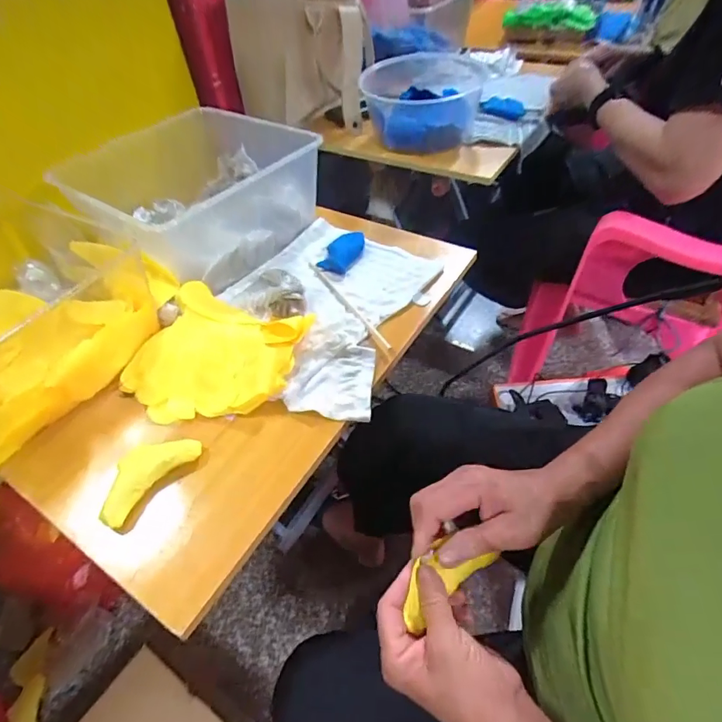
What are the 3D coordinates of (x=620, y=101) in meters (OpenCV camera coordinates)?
(0.403, -0.403, 0.694)

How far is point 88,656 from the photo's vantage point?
0.789 m

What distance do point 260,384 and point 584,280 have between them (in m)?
0.611

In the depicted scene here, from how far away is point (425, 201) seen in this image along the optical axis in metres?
0.999

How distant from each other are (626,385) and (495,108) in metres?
0.606

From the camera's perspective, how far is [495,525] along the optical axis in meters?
0.325

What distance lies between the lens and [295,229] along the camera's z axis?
0.751 metres

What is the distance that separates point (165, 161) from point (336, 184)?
343 millimetres

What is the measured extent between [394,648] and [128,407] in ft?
1.280

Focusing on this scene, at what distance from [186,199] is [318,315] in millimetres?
499

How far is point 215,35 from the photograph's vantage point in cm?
85.0

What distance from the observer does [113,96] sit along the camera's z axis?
967 millimetres

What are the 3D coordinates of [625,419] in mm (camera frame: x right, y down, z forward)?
(219, 48, 369)

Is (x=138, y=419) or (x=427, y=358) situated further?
(x=427, y=358)

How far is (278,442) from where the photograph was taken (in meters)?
0.491

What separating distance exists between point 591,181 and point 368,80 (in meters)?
0.494

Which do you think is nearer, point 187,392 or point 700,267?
point 187,392

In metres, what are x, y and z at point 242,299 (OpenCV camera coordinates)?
(-0.165, -0.085, 0.622)

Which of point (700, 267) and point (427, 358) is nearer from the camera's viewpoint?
point (700, 267)

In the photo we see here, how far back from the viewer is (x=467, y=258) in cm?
67.4

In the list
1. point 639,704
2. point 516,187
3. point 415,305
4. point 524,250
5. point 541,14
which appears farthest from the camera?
point 541,14

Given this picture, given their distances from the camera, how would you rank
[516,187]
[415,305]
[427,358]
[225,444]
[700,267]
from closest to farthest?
1. [225,444]
2. [415,305]
3. [700,267]
4. [516,187]
5. [427,358]

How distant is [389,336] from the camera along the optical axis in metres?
0.586
